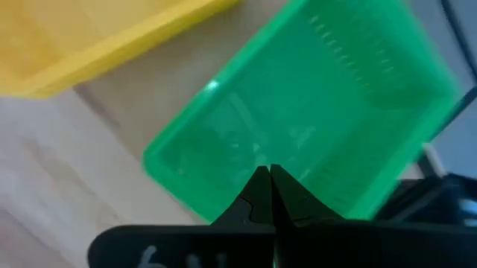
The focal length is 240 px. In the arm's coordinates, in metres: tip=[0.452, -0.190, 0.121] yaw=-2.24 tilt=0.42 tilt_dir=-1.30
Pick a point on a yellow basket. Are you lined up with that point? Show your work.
Yellow basket: pixel (68, 38)
Where the gripper would land: (220, 151)
Error right in the image ≈ -0.121 m
Error up in the image ≈ 0.090 m
Image right, in the arm's axes = (cos(yaw), sin(yaw)) = (cos(-2.24), sin(-2.24)) = (-0.620, -0.784)
Image up, in the arm's axes = (-sin(yaw), cos(yaw)) = (0.784, -0.620)
Move = error right × image right + error up × image up = -0.121 × (-0.620, -0.784) + 0.090 × (0.784, -0.620) = (0.146, 0.039) m
Goal = tip + move = (0.452, -0.190) + (0.146, 0.039) = (0.598, -0.151) m
Length of the move = √(0.146² + 0.039²) = 0.151 m
Lined up (within 0.02 m)? 0.151 ≥ 0.02, so no
